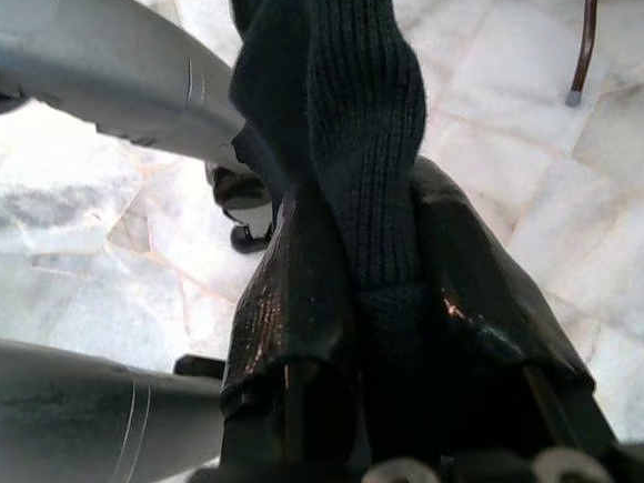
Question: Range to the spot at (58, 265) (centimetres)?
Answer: 90.6 cm from the camera.

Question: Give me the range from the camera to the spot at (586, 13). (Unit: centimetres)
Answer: 79.2 cm from the camera.

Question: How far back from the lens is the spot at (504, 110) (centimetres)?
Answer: It's about 88.0 cm away.

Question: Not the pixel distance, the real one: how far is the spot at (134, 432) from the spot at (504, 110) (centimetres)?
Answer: 86.2 cm or so.

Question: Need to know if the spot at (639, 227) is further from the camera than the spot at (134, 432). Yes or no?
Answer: Yes.

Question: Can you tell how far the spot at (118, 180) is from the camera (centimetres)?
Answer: 94.6 cm or so.

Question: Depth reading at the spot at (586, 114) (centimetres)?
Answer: Close to 86.3 cm.

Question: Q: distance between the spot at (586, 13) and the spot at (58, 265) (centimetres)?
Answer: Around 113.0 cm.

